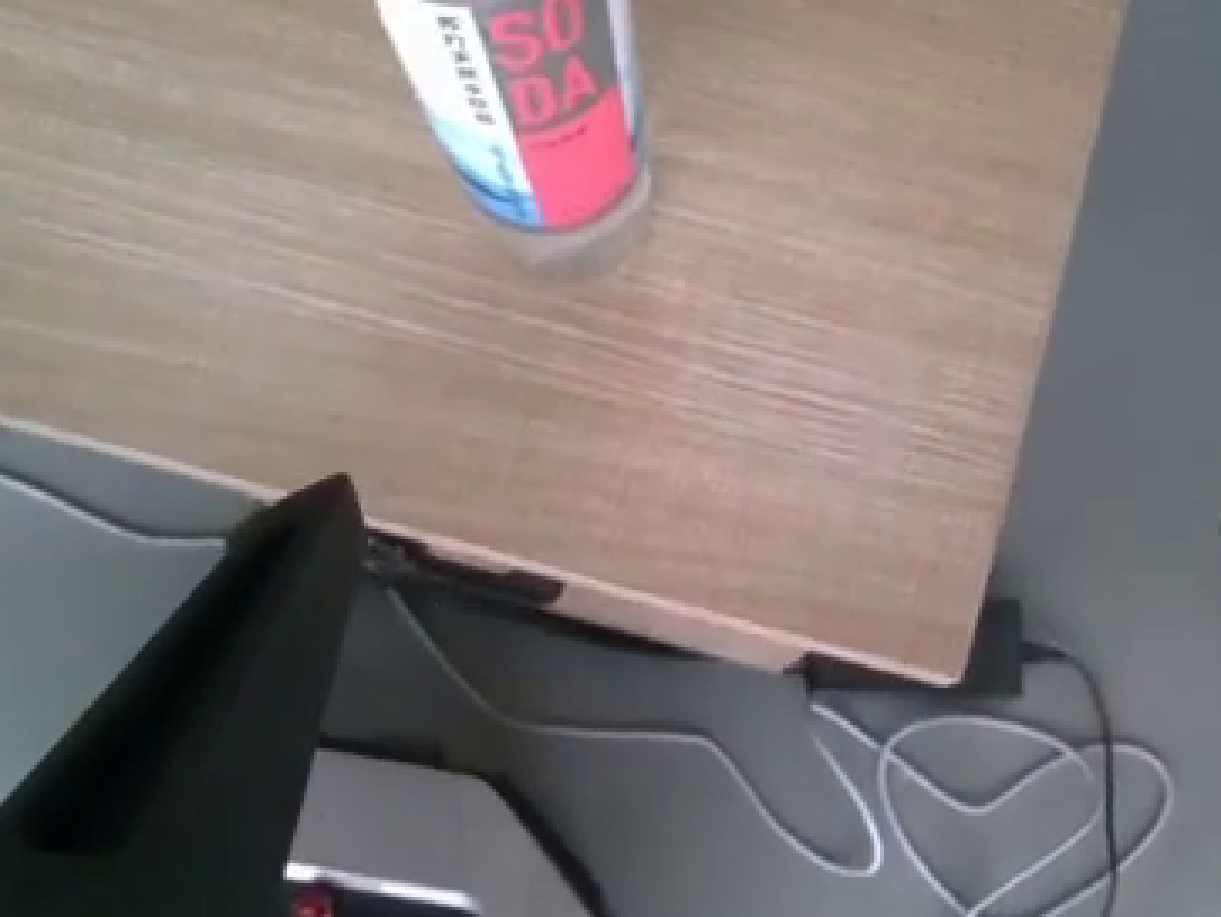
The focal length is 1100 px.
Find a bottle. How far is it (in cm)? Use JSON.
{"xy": [514, 42], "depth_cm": 23.1}
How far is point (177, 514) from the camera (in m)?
1.083
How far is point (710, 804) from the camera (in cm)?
108.1
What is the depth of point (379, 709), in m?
1.089
